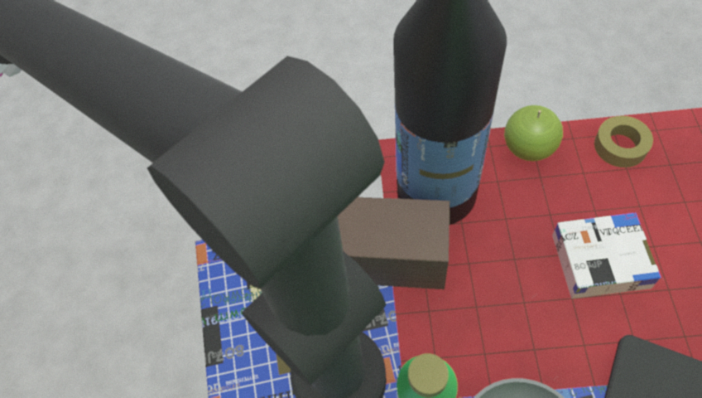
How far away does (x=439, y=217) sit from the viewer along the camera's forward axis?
585 mm

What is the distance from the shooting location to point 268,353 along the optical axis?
604mm

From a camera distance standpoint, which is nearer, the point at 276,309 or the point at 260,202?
the point at 260,202

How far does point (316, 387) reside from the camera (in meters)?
0.524

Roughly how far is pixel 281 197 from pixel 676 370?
48.2cm

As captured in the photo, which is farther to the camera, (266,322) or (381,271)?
(381,271)

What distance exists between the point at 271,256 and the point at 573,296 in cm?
44.9

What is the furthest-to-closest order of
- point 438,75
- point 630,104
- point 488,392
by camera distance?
point 630,104, point 488,392, point 438,75

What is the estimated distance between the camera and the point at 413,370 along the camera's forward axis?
0.465 m

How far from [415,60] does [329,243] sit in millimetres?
217

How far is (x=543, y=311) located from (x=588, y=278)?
0.054m

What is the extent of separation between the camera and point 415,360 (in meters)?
0.469

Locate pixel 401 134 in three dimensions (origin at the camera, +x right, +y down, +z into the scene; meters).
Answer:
(0.045, -0.058, 0.555)

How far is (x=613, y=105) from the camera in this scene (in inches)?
72.04

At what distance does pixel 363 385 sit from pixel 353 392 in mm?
12

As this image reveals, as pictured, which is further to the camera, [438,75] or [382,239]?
[382,239]

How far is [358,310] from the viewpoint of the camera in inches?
15.60

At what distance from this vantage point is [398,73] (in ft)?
1.603

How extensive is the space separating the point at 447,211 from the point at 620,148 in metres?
0.225

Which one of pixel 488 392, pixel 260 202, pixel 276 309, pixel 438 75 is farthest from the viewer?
pixel 488 392

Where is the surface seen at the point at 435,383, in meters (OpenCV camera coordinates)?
(0.063, 0.138, 0.459)

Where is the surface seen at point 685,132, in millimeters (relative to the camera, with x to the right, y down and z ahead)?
(377, -75, 693)

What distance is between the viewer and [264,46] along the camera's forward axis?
6.765 ft
